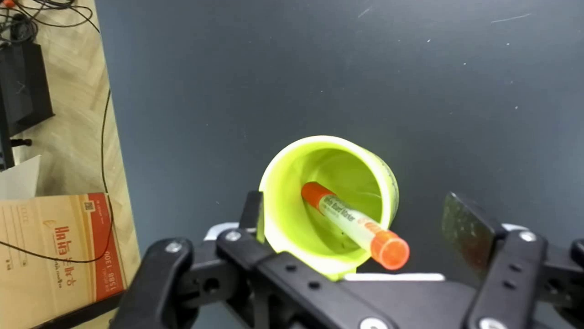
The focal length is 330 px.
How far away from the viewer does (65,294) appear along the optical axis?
1.18m

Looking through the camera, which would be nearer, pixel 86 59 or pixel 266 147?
pixel 266 147

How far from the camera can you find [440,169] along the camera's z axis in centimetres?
27.4

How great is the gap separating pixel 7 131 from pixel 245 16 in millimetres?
1660

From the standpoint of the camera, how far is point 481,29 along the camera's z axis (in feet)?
0.87

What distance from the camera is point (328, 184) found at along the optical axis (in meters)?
0.29

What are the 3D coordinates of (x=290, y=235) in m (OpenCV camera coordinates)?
(-0.002, 0.048, 0.233)

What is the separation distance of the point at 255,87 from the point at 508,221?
0.817 ft

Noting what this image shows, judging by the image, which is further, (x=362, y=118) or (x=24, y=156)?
(x=24, y=156)

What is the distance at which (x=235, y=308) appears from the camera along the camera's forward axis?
0.11 m

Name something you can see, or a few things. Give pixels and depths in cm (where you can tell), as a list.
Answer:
- thin black cable (103,153)
- printed carton (41,233): 116.5 cm

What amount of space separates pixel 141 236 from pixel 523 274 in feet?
1.27

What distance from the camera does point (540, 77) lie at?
25.0 cm

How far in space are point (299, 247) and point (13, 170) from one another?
4.751ft

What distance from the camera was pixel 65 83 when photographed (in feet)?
5.11

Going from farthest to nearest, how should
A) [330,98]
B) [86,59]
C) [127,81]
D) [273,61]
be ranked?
[86,59] → [127,81] → [273,61] → [330,98]

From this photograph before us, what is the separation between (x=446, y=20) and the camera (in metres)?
0.27

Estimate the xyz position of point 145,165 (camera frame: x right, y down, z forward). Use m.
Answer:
(-0.172, -0.001, 0.388)
